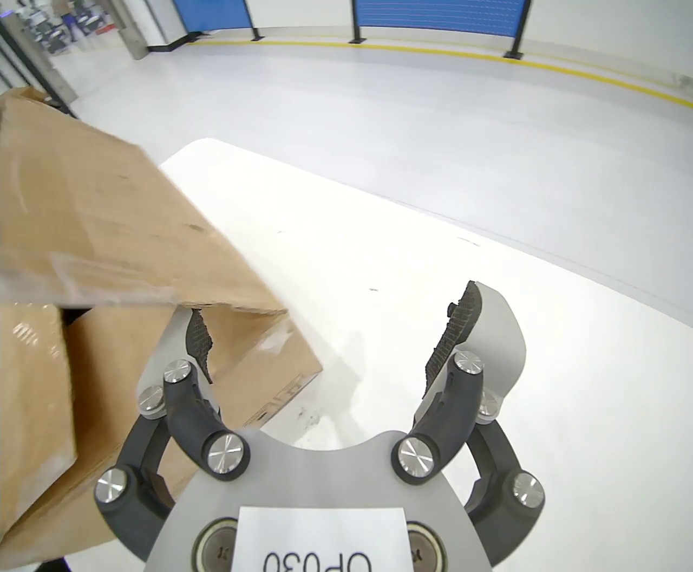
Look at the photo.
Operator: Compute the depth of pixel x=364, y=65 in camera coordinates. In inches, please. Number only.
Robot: 84.4
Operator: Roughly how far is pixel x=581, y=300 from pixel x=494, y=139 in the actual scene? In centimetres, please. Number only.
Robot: 159.1
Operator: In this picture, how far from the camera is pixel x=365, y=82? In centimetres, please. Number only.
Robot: 199.8
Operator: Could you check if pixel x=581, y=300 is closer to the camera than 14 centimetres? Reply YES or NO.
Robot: NO
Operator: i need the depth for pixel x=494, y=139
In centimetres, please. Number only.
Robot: 145.2
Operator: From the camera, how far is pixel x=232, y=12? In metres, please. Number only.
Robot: 2.899
